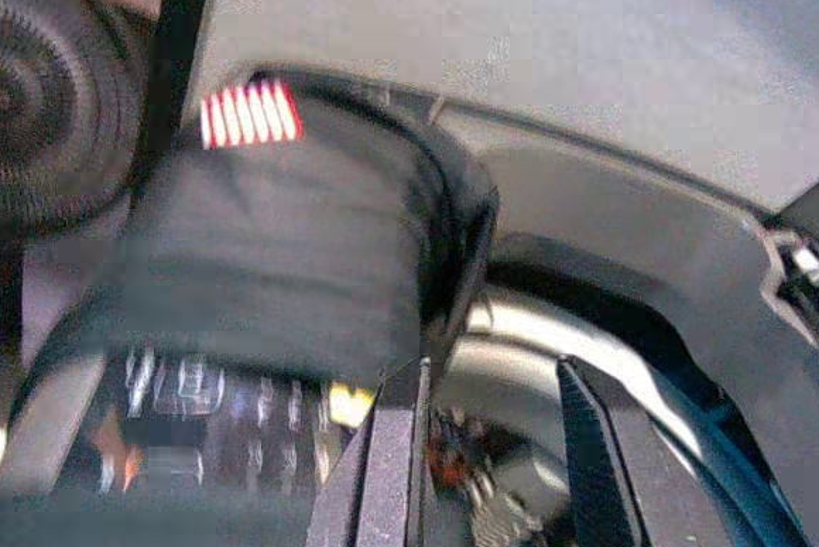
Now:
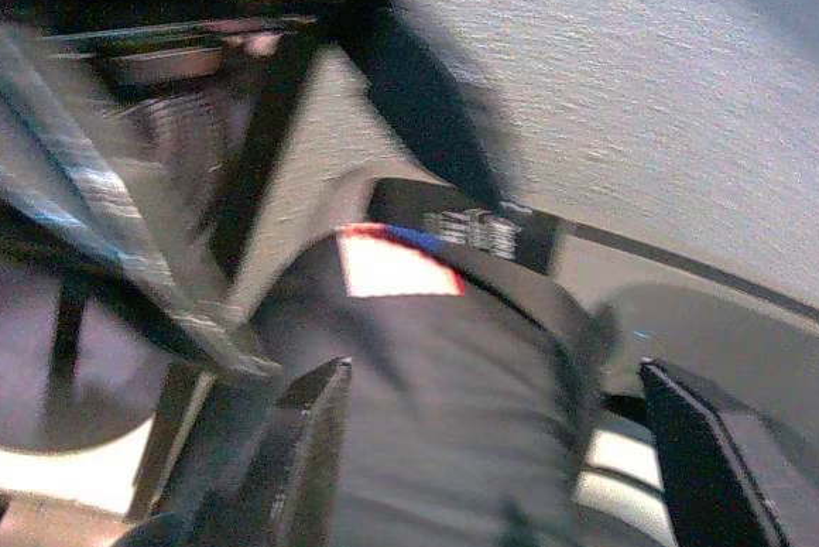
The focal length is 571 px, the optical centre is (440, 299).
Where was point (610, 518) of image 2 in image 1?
[521, 389]
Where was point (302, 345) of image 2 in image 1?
[162, 175]
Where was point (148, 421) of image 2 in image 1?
hidden
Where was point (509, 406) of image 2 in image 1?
[345, 209]
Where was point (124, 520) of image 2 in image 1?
hidden
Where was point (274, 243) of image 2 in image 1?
hidden
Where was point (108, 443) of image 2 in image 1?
hidden
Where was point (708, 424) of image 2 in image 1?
on the gripper
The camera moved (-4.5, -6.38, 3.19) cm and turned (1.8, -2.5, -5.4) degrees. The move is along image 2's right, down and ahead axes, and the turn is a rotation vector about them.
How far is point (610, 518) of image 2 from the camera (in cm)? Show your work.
Match in image 1: (521, 389)
Lens distortion: small
Corrected for the turn = (521, 389) rotated by (-1.8, 2.5, 5.4) degrees = (537, 417)
Disparity in y = 417 - 518 = -101 px
Pixels from centre = 417 - 299 = 118 px
Depth = (focal length × move down - pixels from centre × move ahead) / disparity = (571 × (-6.38) - 118 × 3.19) / (-101) = (-3642.98 - 376.42) / (-101) = -4019.4 / (-101) = 39.8 cm
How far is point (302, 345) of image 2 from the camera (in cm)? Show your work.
Match in image 1: (162, 175)
Lens distortion: small
Corrected for the turn = (162, 175) rotated by (-1.8, 2.5, 5.4) degrees = (206, 172)
Disparity in y = 172 - 345 = -173 px
Pixels from centre = 172 - 299 = -127 px
Depth = (focal length × move down - pixels from centre × move ahead) / disparity = (571 × (-6.38) - (-127) × 3.19) / (-173) = (-3642.98 - (-405.13)) / (-173) = -3237.85 / (-173) = 18.7 cm
